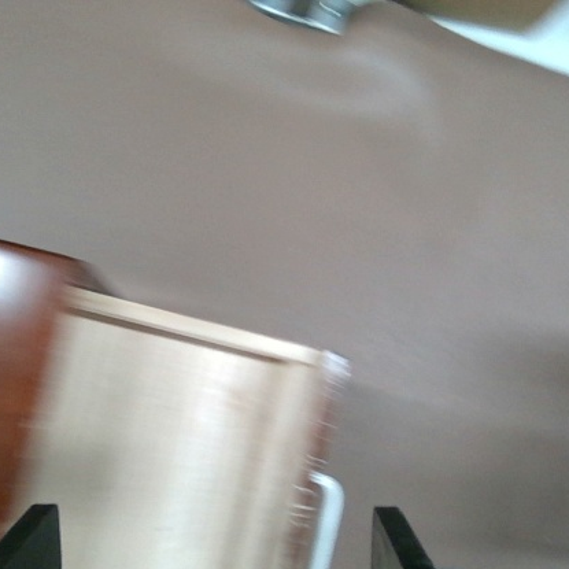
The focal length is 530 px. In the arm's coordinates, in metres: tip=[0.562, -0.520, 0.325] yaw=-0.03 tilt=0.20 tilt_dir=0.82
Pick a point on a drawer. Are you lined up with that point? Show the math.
Drawer: at (178, 479)
Spot straight below the gripper: (196, 445)
Offset right in the image ≈ -0.011 m
Offset up in the image ≈ -0.021 m
Image right, in the arm's axes = (cos(yaw), sin(yaw)) = (cos(-0.03), sin(-0.03)) = (1.000, -0.030)
Image up, in the arm's axes = (-sin(yaw), cos(yaw)) = (0.030, 1.000)
Move = offset right × image right + offset up × image up = -0.011 × (1.000, -0.030) + (-0.021) × (0.030, 1.000) = (-0.012, -0.021) m
Target = tip + move = (0.562, -0.520) + (-0.012, -0.021) = (0.550, -0.541) m
Distance to move = √((-0.012)² + (-0.021)²) = 0.024 m
Lined up (within 0.02 m)? 0.024 ≥ 0.02, so no
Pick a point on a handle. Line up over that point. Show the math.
Handle: at (327, 549)
Spot straight below the gripper: (196, 445)
Offset right in the image ≈ 0.127 m
Offset up in the image ≈ -0.120 m
Image right, in the arm's axes = (cos(yaw), sin(yaw)) = (cos(-0.03), sin(-0.03)) = (1.000, -0.030)
Image up, in the arm's axes = (-sin(yaw), cos(yaw)) = (0.030, 1.000)
Move = offset right × image right + offset up × image up = 0.127 × (1.000, -0.030) + (-0.120) × (0.030, 1.000) = (0.123, -0.124) m
Target = tip + move = (0.562, -0.520) + (0.123, -0.124) = (0.685, -0.644) m
Distance to move = √(0.123² + (-0.124)²) = 0.175 m
Lined up before the move (within 0.02 m)? 0.175 ≥ 0.02, so no
